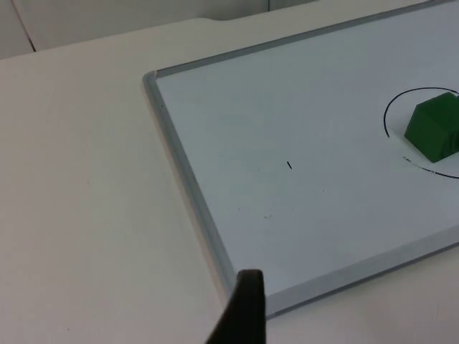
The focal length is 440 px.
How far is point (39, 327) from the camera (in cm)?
39.4
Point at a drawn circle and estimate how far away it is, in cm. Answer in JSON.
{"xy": [399, 96], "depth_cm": 57.6}
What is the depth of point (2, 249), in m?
0.450
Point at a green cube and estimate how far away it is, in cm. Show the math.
Location: (432, 130)
Opposite edges: (431, 99), (431, 161)
Apparent span = 161 − 99 = 62 px
Physical span ≈ 6.9 cm
Distance = focal length × physical span / apparent span = 440 × 6.9 / 62 = 49.0 cm
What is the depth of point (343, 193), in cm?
47.7
